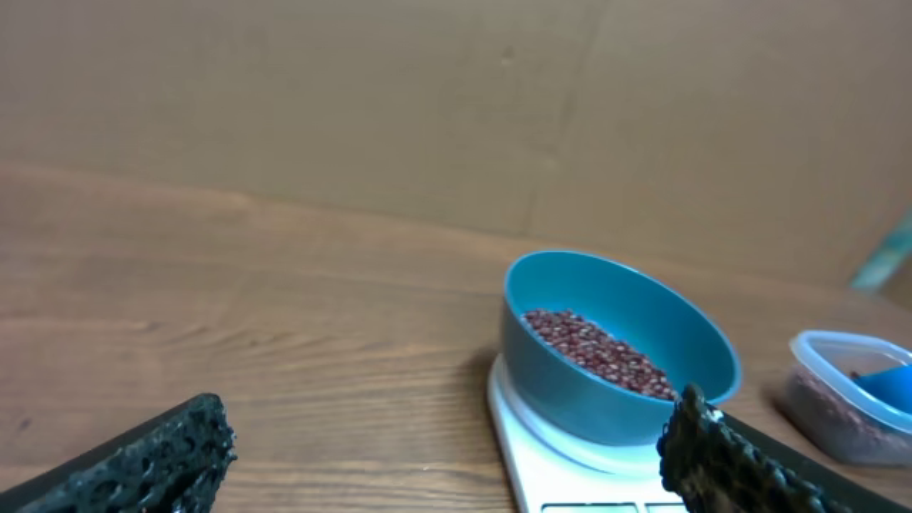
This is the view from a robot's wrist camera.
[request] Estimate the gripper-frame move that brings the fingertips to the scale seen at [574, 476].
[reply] The fingertips need to go 3.0 inches to the right, 7.3 inches down and 5.2 inches forward.
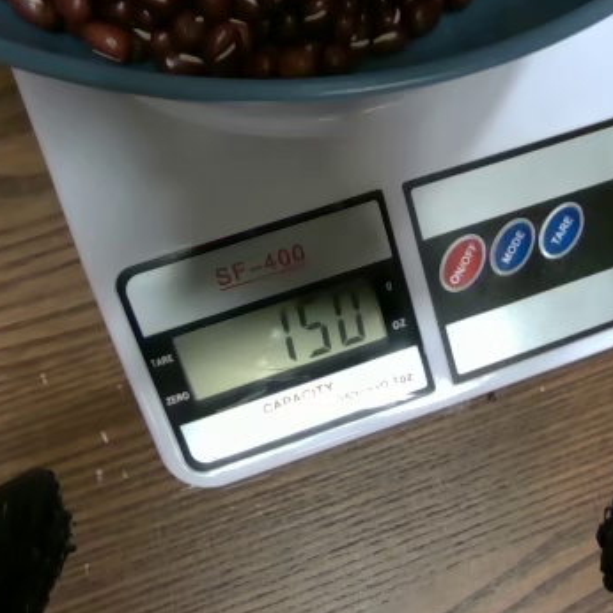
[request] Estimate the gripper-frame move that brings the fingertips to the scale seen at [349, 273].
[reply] The fingertips need to go 0.0 inches to the right, 0.6 inches up and 2.5 inches forward.
